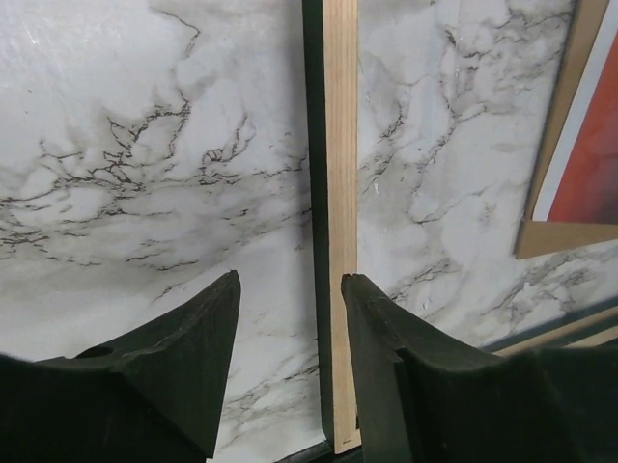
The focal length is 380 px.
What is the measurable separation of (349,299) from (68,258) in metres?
0.115

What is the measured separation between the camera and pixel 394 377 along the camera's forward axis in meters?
0.073

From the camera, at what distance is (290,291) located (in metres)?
0.201

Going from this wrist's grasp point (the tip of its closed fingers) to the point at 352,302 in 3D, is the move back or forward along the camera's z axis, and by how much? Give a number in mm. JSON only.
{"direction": "back", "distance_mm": 23}

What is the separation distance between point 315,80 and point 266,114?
0.025 m

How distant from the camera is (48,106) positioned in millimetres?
133

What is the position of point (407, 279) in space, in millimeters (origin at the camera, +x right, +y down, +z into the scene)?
(59, 26, 232)

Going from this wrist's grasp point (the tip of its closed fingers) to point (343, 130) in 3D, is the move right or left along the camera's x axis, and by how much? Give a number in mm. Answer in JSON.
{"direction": "right", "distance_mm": 20}

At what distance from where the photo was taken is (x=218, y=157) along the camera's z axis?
0.532 feet

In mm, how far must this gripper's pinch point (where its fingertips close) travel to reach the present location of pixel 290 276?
49

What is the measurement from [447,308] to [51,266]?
0.745 feet

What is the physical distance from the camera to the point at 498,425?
4.3cm

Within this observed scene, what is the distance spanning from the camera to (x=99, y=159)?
0.145 metres

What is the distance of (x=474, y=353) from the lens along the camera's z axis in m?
0.073

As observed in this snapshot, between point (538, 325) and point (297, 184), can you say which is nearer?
point (297, 184)

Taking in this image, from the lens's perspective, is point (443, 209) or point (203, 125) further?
point (443, 209)

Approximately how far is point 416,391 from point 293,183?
0.132 m

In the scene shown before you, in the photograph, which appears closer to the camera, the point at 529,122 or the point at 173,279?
the point at 173,279

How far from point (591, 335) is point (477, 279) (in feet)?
0.579

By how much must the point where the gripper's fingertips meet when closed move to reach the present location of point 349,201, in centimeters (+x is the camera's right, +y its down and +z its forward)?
(2.4, -3.6, 3.3)

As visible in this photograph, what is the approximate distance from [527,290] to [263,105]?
0.800ft

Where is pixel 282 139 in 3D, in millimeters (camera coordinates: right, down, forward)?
(-13, -44, 170)

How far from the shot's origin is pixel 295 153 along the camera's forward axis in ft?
0.574

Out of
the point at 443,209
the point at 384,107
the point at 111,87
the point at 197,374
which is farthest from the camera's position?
the point at 443,209

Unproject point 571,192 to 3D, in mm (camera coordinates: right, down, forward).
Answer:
(178, -30, 256)

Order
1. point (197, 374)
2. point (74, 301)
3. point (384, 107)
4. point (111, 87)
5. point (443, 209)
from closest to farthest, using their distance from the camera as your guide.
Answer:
point (197, 374) → point (111, 87) → point (74, 301) → point (384, 107) → point (443, 209)

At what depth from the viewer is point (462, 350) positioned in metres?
0.076
